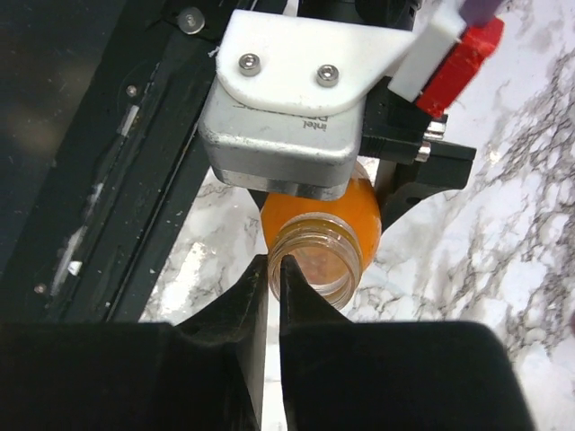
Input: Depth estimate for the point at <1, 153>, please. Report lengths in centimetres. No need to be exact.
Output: approx. 39 cm
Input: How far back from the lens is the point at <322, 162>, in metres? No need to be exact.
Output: approx. 0.09 m
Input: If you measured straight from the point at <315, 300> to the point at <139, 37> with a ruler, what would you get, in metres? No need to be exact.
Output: approx. 0.41 m
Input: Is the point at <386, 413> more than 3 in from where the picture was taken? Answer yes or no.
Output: no
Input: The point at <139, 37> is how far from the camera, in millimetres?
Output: approx. 390 mm
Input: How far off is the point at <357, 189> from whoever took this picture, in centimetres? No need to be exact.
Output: approx. 17 cm
